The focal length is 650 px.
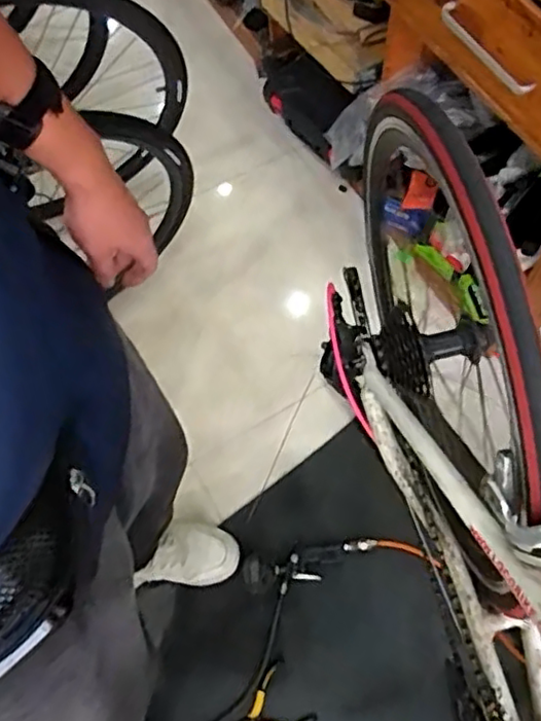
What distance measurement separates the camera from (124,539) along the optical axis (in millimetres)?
602

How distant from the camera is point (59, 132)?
0.512m

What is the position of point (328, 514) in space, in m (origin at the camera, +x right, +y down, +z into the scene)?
(0.121, 0.304, 1.332)

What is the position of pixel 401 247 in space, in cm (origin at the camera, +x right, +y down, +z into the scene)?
(31.3, -27.0, 150.3)

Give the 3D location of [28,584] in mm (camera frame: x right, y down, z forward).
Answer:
(-123, 113, 363)

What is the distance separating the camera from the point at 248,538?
1.321 meters

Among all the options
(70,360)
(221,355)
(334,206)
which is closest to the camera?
(70,360)

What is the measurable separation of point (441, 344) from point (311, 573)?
0.763m

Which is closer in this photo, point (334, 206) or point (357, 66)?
point (357, 66)

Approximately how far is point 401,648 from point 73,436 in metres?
0.976

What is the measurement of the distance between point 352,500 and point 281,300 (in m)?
0.483

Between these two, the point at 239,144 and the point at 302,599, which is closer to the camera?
the point at 302,599

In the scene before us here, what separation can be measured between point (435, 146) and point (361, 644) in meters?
1.014

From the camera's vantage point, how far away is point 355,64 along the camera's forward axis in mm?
1310

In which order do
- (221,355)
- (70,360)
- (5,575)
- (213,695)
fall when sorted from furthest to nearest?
(221,355) > (213,695) > (70,360) > (5,575)

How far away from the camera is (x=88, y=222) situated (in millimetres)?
586

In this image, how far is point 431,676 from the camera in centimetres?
116.6

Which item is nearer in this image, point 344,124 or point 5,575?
point 5,575

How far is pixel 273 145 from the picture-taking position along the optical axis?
5.671 ft

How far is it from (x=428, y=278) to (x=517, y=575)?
3.766 ft

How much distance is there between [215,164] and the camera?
173.3cm

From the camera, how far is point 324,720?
118.4 centimetres

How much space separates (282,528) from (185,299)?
0.617 m
